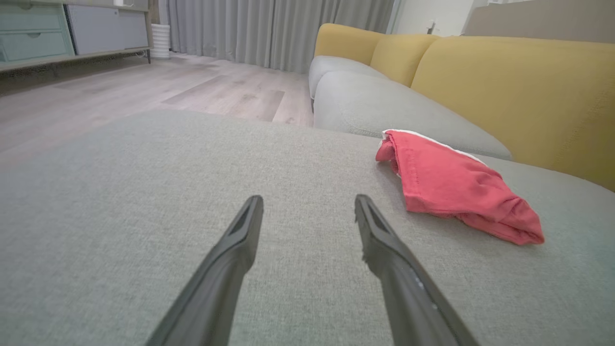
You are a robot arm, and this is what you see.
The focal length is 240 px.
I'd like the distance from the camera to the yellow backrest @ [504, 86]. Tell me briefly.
Approximately 814 mm.
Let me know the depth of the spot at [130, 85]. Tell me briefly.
Roughly 1683 mm from the viewpoint.
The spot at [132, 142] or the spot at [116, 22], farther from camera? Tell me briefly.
My answer is the spot at [116, 22].
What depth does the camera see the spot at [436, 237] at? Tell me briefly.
224 mm or so.
